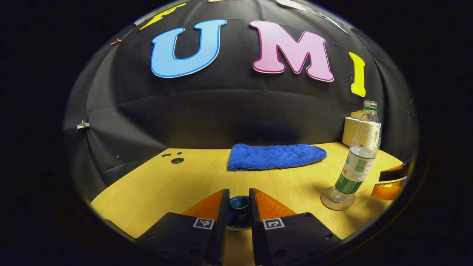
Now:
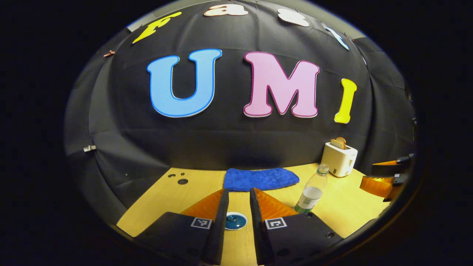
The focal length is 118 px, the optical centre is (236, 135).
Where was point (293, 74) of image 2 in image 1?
[301, 39]
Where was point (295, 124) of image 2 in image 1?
[312, 88]
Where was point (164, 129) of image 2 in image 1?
[161, 96]
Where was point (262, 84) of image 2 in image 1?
[271, 44]
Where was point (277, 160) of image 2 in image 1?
[294, 134]
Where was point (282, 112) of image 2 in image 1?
[296, 71]
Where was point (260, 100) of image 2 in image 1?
[270, 57]
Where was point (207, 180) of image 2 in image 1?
[207, 158]
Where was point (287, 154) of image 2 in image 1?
[305, 127]
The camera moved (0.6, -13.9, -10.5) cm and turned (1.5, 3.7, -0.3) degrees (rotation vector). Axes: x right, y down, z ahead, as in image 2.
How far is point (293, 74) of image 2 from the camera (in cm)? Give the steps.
In image 1: (301, 39)
Lens distortion: too large to triangulate
Depth ≈ 39.2 cm
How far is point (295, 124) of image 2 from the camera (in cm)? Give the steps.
In image 1: (312, 88)
Lens distortion: too large to triangulate
Depth ≈ 48.0 cm
